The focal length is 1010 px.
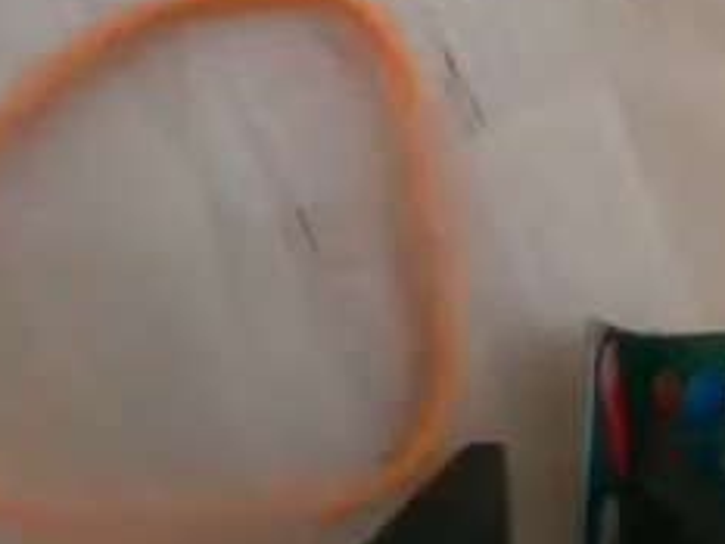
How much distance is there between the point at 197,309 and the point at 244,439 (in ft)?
0.047

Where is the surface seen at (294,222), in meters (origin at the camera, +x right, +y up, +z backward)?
(-0.007, 0.005, -0.110)

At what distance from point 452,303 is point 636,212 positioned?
27mm

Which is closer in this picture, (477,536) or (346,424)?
(477,536)

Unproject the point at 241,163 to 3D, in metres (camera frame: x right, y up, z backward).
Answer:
(-0.012, 0.011, -0.109)

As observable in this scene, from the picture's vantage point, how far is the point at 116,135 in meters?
0.106

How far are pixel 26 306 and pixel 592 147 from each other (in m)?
0.066

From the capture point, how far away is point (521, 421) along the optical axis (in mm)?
115

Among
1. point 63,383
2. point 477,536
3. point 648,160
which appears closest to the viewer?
point 477,536

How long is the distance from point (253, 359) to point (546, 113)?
0.045 metres

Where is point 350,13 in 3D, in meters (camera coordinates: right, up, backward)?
(-0.001, 0.028, -0.114)

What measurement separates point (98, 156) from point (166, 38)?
14 mm

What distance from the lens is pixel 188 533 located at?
0.104 metres

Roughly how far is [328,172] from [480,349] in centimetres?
2.6

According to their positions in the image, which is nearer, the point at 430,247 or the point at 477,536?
the point at 477,536

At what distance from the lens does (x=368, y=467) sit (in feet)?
0.359

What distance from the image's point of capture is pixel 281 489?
0.107 meters

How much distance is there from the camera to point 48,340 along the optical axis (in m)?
0.102

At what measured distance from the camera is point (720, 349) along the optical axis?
101 mm

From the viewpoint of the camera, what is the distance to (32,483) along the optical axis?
0.329 feet

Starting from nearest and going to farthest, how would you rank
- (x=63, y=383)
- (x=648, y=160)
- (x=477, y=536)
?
(x=477, y=536) < (x=63, y=383) < (x=648, y=160)

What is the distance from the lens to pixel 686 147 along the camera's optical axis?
125 millimetres

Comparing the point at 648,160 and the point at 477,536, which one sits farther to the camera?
the point at 648,160
